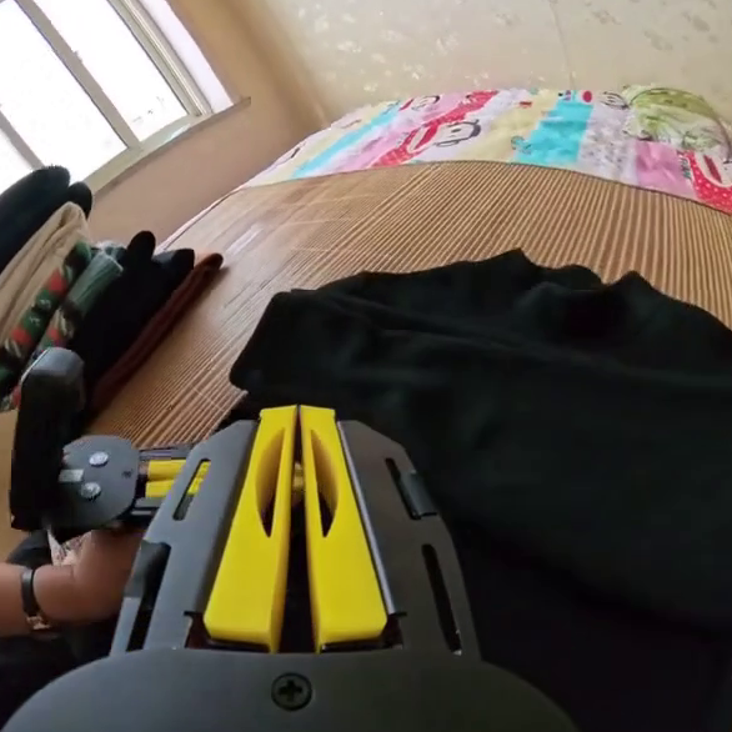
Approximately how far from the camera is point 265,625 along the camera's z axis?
0.165 feet

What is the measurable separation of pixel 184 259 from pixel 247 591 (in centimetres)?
67.4

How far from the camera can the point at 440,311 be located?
1.119ft

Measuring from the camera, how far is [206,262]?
632 millimetres

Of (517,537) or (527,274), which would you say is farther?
(527,274)

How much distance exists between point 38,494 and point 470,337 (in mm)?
337

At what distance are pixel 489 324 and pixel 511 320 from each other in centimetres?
2.1

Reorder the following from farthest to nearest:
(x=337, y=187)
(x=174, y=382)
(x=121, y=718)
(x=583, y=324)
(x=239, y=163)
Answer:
1. (x=239, y=163)
2. (x=337, y=187)
3. (x=174, y=382)
4. (x=583, y=324)
5. (x=121, y=718)

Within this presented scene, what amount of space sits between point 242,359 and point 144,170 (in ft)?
5.049

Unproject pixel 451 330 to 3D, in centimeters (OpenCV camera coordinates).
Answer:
(7.6, -3.2, 31.2)

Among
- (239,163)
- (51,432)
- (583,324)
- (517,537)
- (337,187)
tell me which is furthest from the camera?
(239,163)

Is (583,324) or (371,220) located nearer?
(583,324)

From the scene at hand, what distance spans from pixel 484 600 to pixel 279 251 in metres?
0.597

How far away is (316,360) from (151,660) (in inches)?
11.18

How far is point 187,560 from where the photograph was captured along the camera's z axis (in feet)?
0.192

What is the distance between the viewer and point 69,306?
1.296ft

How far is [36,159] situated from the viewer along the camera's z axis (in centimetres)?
102.0

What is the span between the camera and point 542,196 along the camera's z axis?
480 millimetres

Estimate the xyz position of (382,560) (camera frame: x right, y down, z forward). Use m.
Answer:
(0.005, 0.040, 0.067)

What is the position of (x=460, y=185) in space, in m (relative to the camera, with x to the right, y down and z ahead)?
(0.170, -0.309, 0.570)

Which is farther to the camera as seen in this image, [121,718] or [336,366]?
[336,366]

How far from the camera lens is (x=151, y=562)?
0.057m

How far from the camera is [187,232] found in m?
0.981
